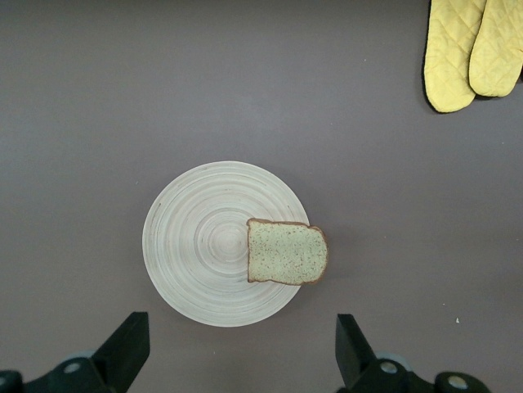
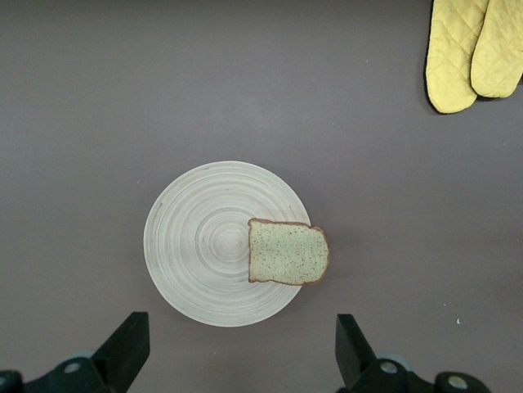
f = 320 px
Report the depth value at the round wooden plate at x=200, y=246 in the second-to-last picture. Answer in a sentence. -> The distance from the camera to the round wooden plate at x=200, y=246 in the second-to-last picture comes out to 0.585 metres.
